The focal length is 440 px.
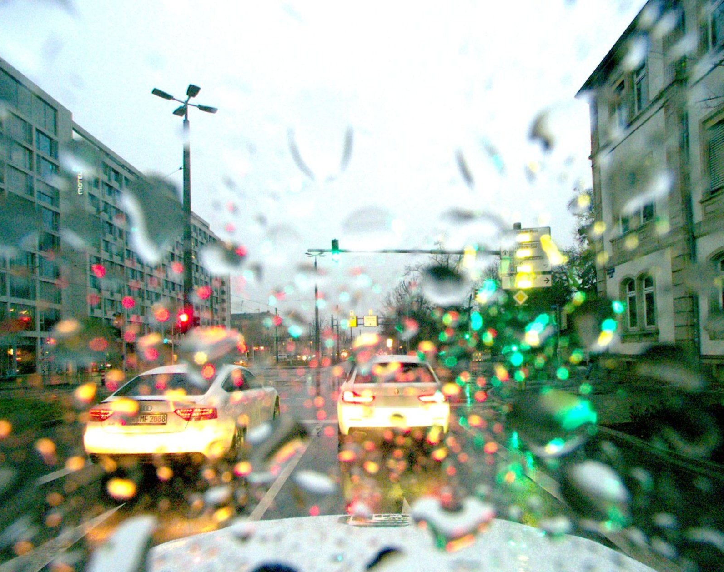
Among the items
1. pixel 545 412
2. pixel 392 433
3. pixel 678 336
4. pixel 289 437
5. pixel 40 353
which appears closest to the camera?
pixel 392 433

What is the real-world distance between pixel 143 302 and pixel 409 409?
77584mm

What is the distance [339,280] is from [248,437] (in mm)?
63261

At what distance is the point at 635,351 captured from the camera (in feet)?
51.9

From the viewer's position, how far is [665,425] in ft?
21.9

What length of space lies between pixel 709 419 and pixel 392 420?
4.46 meters

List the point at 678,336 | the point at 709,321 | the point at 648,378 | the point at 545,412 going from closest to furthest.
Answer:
1. the point at 545,412
2. the point at 709,321
3. the point at 678,336
4. the point at 648,378

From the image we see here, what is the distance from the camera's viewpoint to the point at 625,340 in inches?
647

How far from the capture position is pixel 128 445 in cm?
496

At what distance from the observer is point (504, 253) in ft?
54.4

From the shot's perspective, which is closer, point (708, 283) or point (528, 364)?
point (708, 283)

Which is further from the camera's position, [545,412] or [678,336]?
[678,336]

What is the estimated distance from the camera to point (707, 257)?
1282 centimetres

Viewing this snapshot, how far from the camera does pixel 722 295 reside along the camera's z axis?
12.4 m

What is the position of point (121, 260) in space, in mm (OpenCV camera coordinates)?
(-37036, -3479, 69686)

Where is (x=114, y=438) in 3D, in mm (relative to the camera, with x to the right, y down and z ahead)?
(-2920, 1780, 5047)

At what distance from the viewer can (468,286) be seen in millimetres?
16786

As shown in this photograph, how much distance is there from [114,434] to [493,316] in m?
14.0

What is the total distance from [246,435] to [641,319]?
15298 mm

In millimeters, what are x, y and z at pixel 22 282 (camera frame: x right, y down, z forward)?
(-39404, -216, 52301)

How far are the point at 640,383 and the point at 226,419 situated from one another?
596 inches

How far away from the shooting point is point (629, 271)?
16.4 meters
